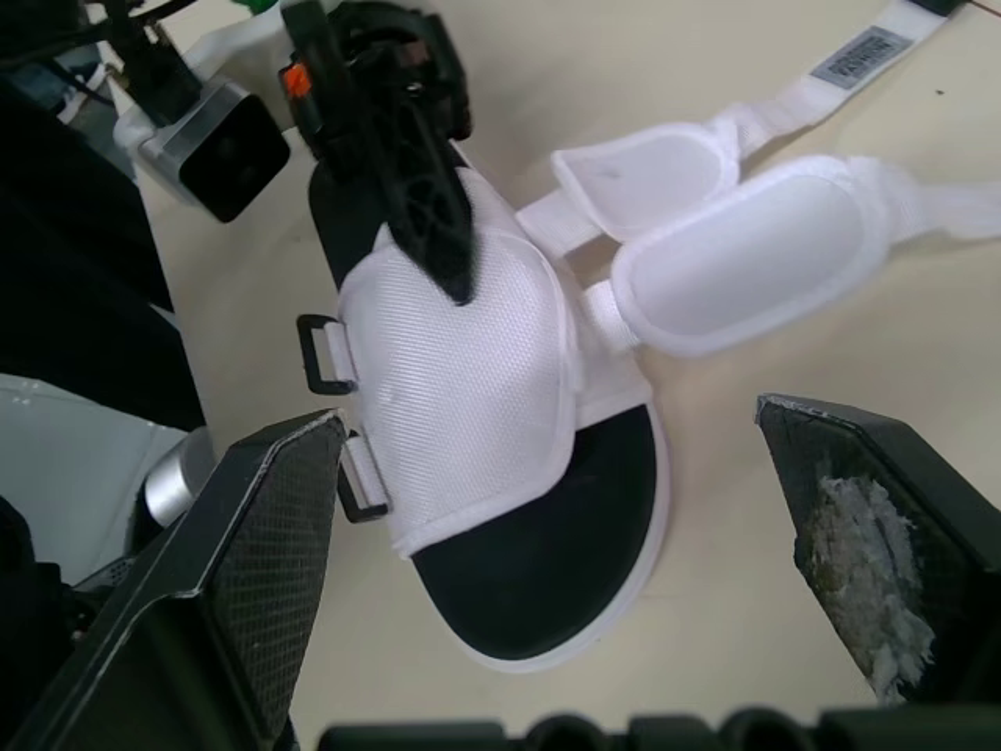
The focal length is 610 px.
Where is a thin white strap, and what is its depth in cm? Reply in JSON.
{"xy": [904, 24], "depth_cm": 25.2}
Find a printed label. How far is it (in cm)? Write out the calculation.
Location: (878, 46)
Opposite edges: (828, 82), (895, 33)
Size in the image = sqrt((895 - 828)**2 + (82 - 33)**2) = 83 px
Real size ~ 3.5 cm
Depth = focal length * real size / size in the image = 610 * 3.5 / 83 = 25.7 cm
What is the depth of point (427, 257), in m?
0.190
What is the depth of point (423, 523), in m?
0.185
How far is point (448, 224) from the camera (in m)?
0.191
